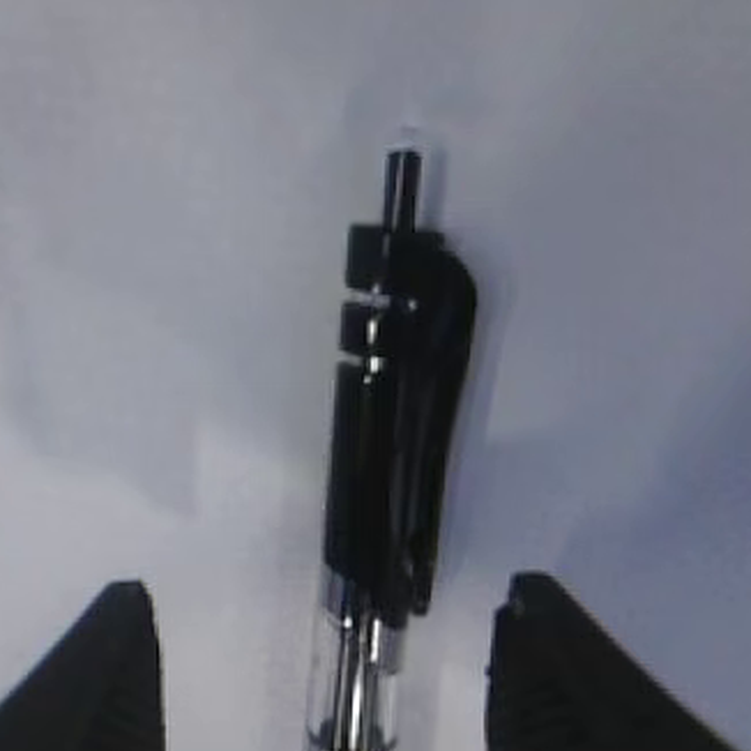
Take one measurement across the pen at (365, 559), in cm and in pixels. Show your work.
Real size ≈ 1.4 cm
Endpoints: (325, 556), (433, 565)
Size in the image = √((433 - 325)² + (565 - 556)²) = 108 px
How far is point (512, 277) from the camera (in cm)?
14.0
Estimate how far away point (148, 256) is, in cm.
14.7
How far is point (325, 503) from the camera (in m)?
0.14
